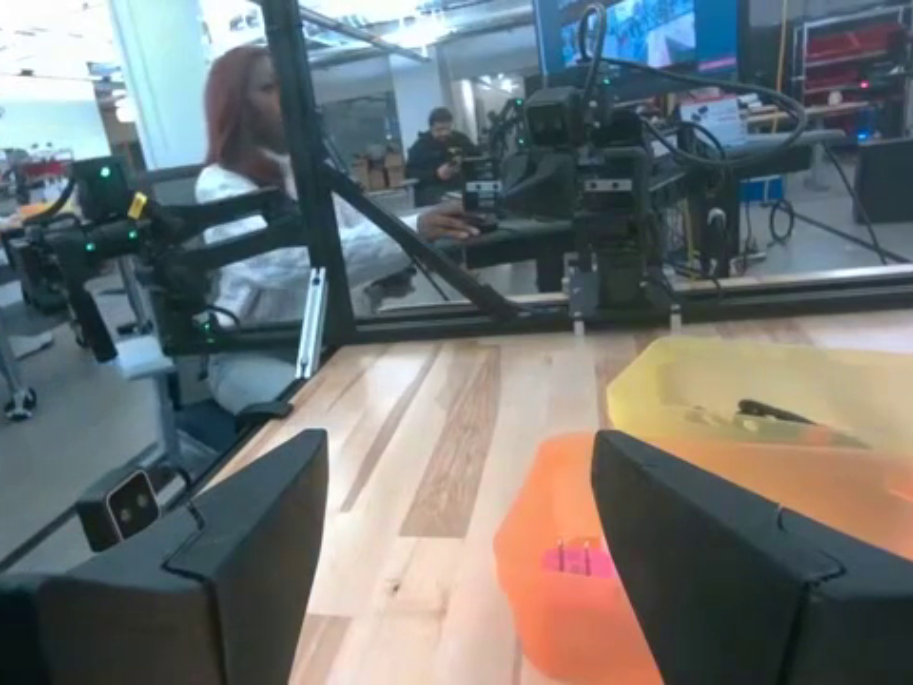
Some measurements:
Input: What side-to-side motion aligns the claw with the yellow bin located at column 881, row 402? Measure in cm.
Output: right: 31.0 cm
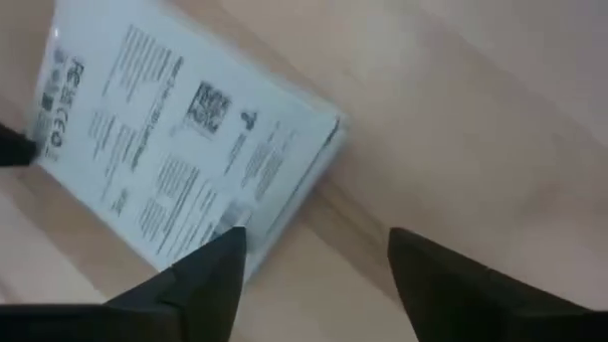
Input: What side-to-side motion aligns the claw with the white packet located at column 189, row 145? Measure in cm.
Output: left: 5.0 cm
